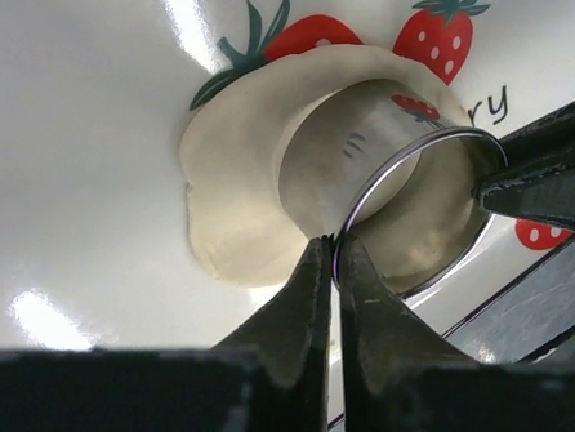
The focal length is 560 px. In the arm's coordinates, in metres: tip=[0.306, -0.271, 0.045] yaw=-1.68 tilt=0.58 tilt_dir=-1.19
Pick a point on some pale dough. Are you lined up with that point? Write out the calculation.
Pale dough: at (245, 236)
Where the gripper would land: (308, 215)
Gap right in the image: about -0.015 m
Gap up in the image: about -0.014 m
Image right, in the arm's axes = (cos(yaw), sin(yaw)) = (cos(-1.68), sin(-1.68)) = (-0.109, -0.994)
Image up, in the arm's axes = (-sin(yaw), cos(yaw)) = (0.994, -0.109)
Move = gap right * image right + gap up * image up = -0.015 * (-0.109, -0.994) + (-0.014) * (0.994, -0.109) = (-0.012, 0.016) m
Target = tip + move = (0.306, -0.271) + (-0.012, 0.016) = (0.294, -0.255) m
Length of the move = sqrt((-0.012)^2 + 0.016^2) = 0.02000 m
Lined up (within 0.02 m)? 0.02000 >= 0.02, so no
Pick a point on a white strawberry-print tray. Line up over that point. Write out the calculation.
White strawberry-print tray: at (32, 7)
Where the gripper would land: (308, 215)
Gap right in the image: about -0.052 m
Gap up in the image: about 0.066 m
Image right, in the arm's axes = (cos(yaw), sin(yaw)) = (cos(-1.68), sin(-1.68)) = (-0.109, -0.994)
Image up, in the arm's axes = (-sin(yaw), cos(yaw)) = (0.994, -0.109)
Move = gap right * image right + gap up * image up = -0.052 * (-0.109, -0.994) + 0.066 * (0.994, -0.109) = (0.071, 0.044) m
Target = tip + move = (0.306, -0.271) + (0.071, 0.044) = (0.377, -0.227) m
Length of the move = sqrt(0.071^2 + 0.044^2) = 0.084 m
Already lined up (within 0.02 m)? 0.084 >= 0.02, so no
